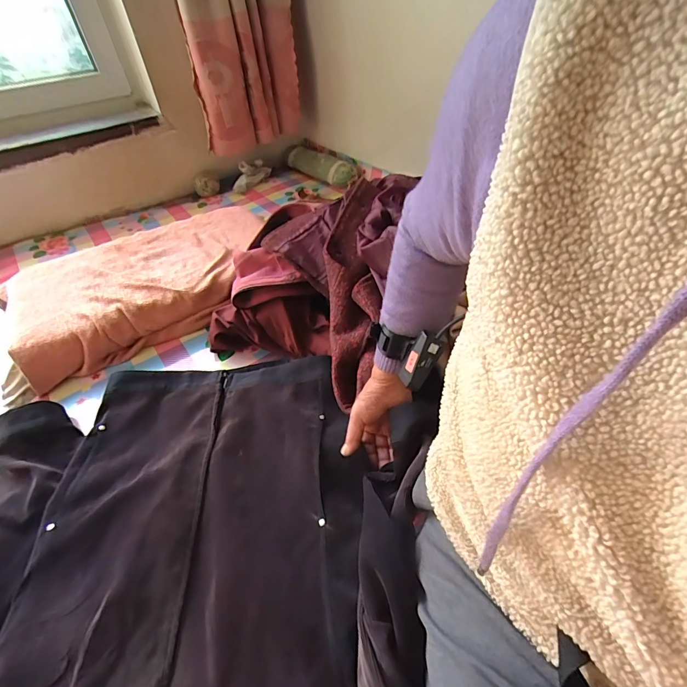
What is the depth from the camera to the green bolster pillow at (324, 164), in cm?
136.7
